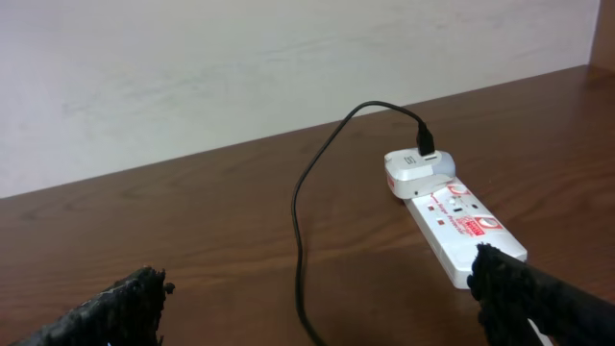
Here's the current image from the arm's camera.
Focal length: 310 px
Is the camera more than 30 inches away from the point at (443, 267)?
No
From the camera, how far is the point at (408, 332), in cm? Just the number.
24.2
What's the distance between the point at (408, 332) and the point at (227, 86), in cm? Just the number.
48.8
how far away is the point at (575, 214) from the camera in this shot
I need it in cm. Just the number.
30.5
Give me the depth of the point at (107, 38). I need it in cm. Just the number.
52.1
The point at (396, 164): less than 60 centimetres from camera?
Yes
